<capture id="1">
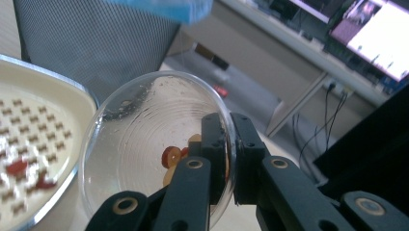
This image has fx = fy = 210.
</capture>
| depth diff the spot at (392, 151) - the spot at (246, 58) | -0.46 m |
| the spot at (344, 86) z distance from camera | 1.30 m |
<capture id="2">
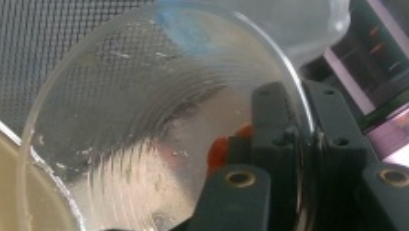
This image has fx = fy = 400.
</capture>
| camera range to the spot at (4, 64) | 0.23 m |
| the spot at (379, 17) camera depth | 1.89 m |
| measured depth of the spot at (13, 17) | 0.21 m |
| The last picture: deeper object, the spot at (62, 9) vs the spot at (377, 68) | the spot at (377, 68) |
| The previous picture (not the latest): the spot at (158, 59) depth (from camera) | 0.31 m |
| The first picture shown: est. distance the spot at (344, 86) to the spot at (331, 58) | 0.20 m |
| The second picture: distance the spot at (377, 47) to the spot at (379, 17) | 0.17 m |
